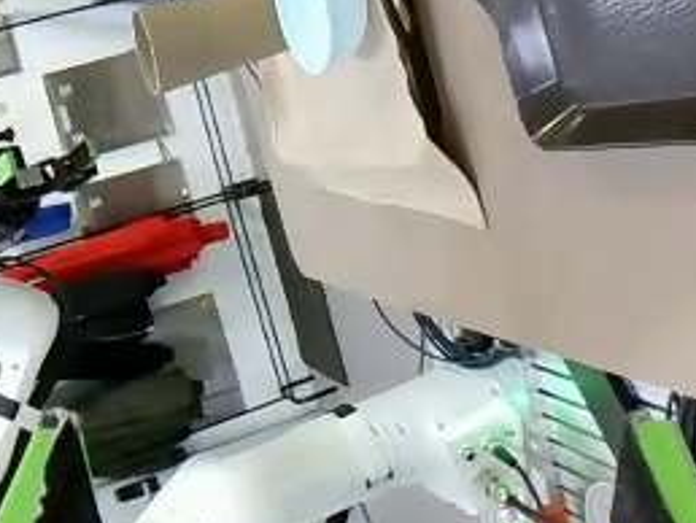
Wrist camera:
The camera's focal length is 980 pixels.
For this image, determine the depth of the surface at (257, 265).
~4.31 m
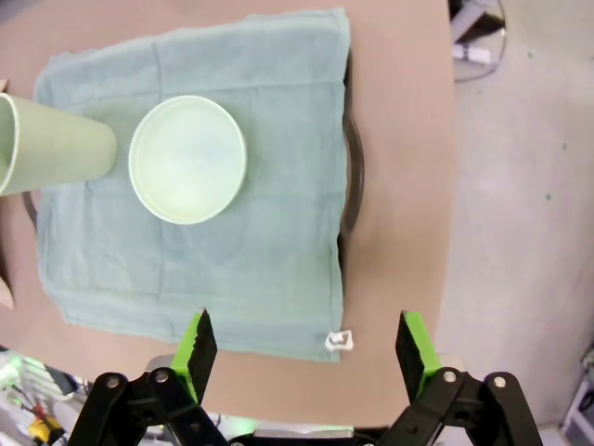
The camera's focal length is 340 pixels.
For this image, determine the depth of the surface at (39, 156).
~0.22 m
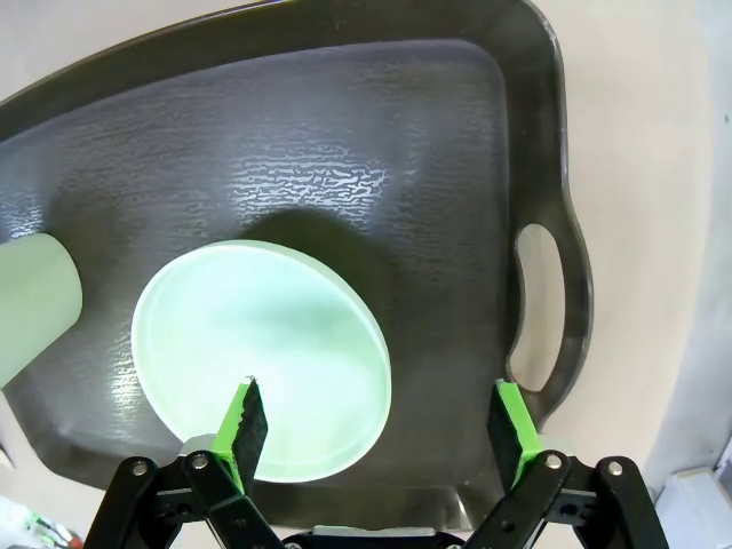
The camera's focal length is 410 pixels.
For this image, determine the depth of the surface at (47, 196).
~0.20 m
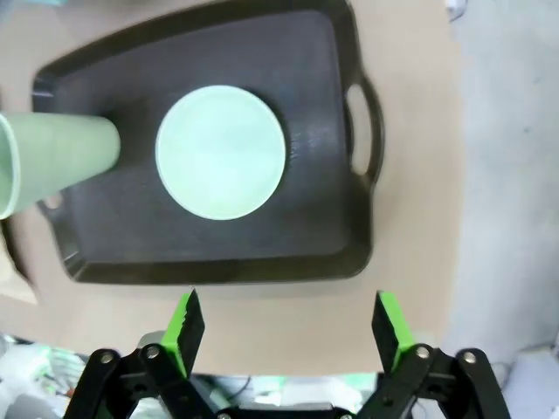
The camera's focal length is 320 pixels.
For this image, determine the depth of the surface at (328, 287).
~0.35 m
